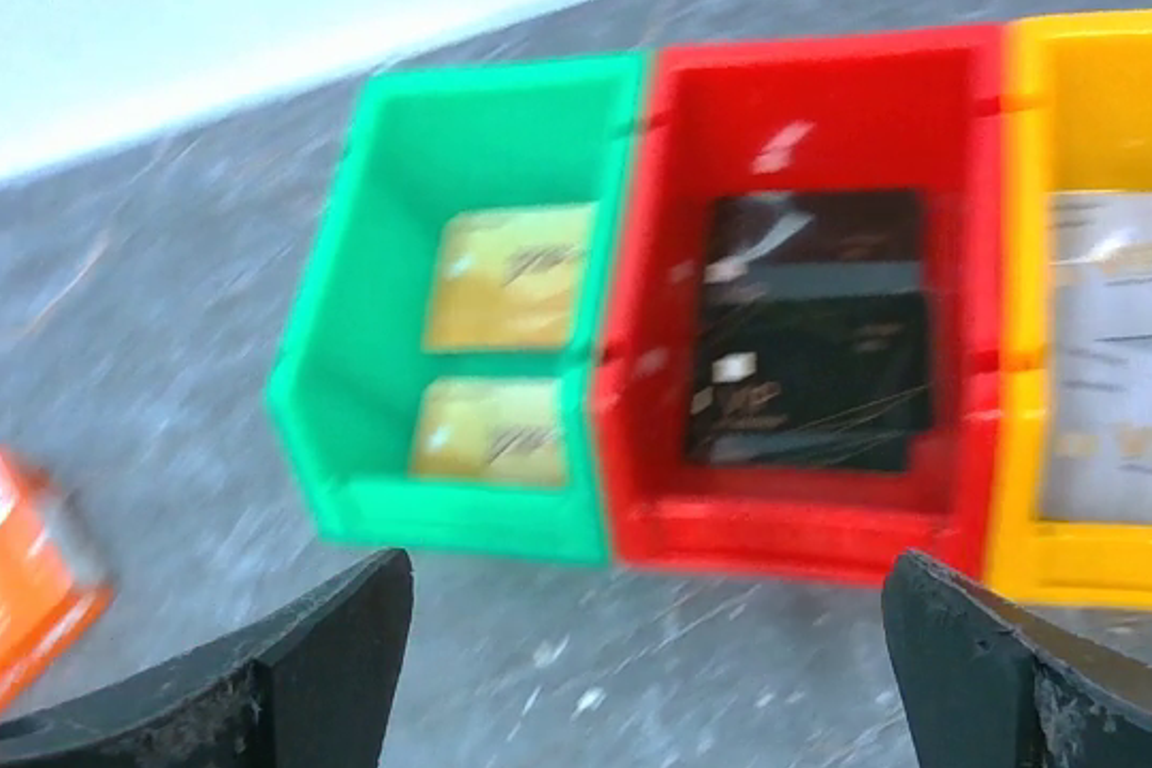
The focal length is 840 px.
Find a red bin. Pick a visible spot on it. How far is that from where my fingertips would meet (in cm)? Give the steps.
Where the fingertips would meet: pixel (643, 571), depth ≈ 14.9 cm
Red bin: pixel (899, 107), depth ≈ 29.5 cm
Ahead = object depth − fingertip depth = 29.5 − 14.9 = 14.6 cm
Right of the fingertips ≈ 8.9 cm
Down from the fingertips ≈ -14.7 cm
Total distance = √(ahead² + right² + down²) = √(14.6² + 8.9² + (-14.7)²) = 22.5 cm
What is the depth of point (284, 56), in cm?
47.3
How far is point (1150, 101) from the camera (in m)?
0.275
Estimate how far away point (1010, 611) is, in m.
0.111
